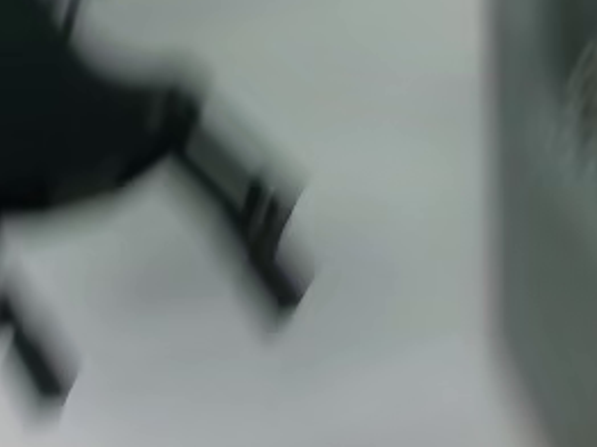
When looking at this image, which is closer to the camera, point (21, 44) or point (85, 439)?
point (21, 44)

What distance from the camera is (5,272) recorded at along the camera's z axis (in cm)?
56.3

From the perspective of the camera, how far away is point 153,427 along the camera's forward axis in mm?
496

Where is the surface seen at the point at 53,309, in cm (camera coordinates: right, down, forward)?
(-9.7, 3.4, 54.5)

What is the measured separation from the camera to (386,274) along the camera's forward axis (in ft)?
1.791

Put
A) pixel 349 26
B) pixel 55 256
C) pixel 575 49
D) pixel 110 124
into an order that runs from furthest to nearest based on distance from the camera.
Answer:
pixel 349 26, pixel 55 256, pixel 575 49, pixel 110 124

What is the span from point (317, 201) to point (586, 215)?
9.43 inches

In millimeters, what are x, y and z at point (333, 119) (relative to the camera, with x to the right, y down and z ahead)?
(16, -47, 622)

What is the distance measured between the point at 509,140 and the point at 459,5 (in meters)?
0.283

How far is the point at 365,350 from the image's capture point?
51.7cm

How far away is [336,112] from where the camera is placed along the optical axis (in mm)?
625

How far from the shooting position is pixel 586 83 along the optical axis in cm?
48.7

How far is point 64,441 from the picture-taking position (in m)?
0.494

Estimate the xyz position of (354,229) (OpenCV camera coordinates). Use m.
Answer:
(0.023, 0.002, 0.566)

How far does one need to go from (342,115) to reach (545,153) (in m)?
0.267

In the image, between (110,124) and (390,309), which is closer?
(110,124)

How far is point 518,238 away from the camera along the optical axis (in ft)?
1.412

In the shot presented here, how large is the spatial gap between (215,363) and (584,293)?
0.573ft

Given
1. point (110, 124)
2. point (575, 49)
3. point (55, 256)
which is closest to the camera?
point (110, 124)

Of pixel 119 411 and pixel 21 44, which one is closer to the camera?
pixel 21 44

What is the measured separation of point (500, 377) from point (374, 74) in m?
0.193

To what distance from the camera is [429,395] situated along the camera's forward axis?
49.9cm

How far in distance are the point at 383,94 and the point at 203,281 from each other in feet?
0.458
